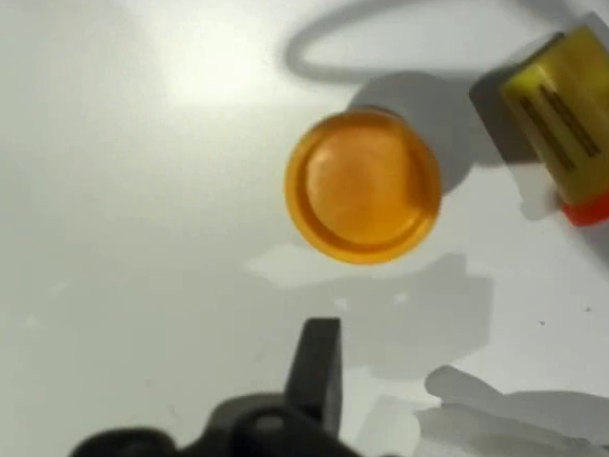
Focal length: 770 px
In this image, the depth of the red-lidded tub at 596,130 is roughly 0.242 metres.
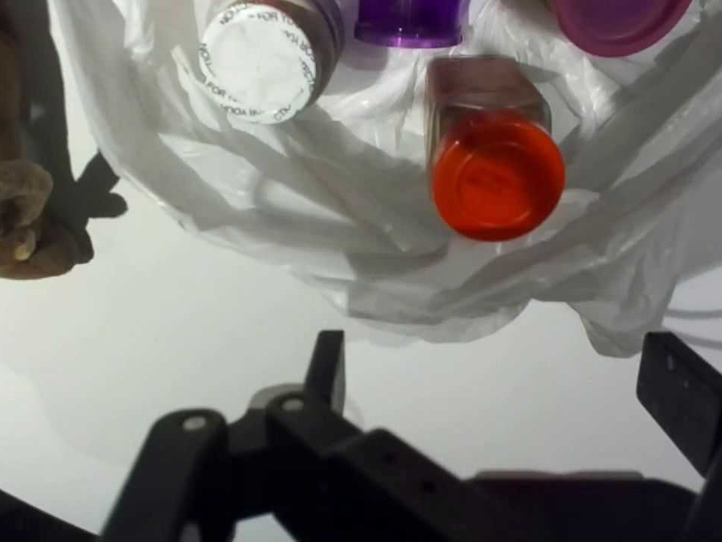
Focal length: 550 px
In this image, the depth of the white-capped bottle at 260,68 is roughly 0.187 metres.
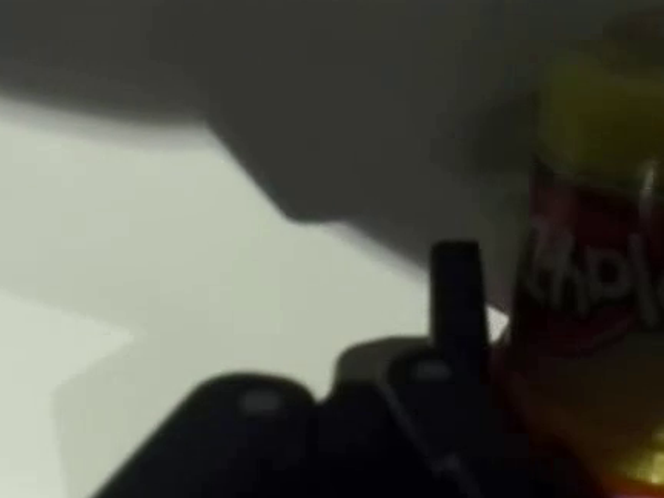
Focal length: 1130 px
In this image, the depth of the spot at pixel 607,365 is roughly 0.140 metres.
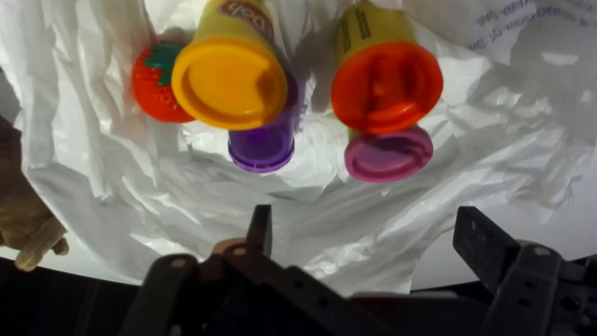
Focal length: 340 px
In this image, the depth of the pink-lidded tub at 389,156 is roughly 0.206 metres.
